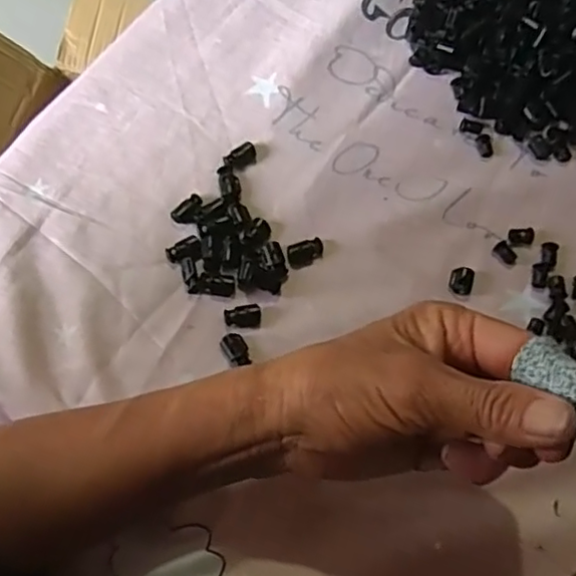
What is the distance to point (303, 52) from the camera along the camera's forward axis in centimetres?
43.9

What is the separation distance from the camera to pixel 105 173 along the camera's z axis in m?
0.394

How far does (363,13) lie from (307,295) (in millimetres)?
218

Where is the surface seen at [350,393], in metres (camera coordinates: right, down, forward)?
(0.024, 0.041, 0.246)

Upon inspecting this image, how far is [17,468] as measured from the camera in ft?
0.862

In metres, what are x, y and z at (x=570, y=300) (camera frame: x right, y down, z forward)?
(0.165, 0.008, 0.382)

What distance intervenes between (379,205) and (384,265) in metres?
0.041

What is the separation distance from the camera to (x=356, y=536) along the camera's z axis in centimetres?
31.5

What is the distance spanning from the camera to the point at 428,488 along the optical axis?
32.4cm

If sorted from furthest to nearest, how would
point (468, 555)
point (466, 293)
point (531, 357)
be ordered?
1. point (466, 293)
2. point (468, 555)
3. point (531, 357)

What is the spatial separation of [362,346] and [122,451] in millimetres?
112

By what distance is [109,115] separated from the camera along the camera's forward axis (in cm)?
41.0

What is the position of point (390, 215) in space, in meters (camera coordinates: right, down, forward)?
(0.063, -0.045, 0.396)

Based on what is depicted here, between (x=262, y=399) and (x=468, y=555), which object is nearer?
(x=262, y=399)

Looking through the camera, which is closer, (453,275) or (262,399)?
(262,399)

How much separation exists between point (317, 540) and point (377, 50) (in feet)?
1.056

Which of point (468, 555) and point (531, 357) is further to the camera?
point (468, 555)

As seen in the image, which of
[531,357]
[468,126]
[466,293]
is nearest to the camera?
[531,357]

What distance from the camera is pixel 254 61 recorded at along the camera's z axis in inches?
17.17

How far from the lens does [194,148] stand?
40.7cm

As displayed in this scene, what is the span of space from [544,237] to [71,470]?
0.304 metres

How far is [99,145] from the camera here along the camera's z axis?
0.401 m

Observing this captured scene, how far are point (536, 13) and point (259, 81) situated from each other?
0.189 m
